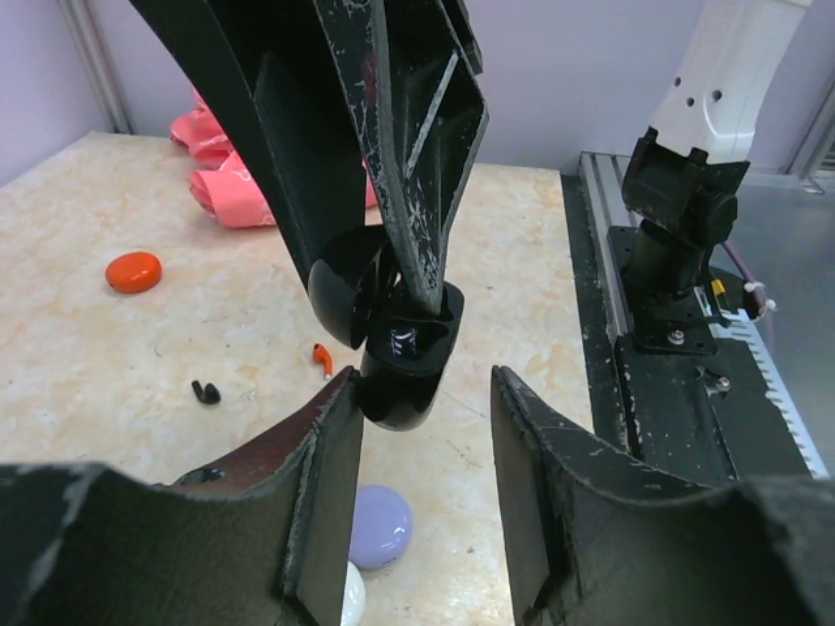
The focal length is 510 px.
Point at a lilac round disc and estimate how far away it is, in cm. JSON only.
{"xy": [381, 534], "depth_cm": 29.8}
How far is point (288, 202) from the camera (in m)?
0.136
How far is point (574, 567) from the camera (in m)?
0.064
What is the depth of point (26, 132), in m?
0.667
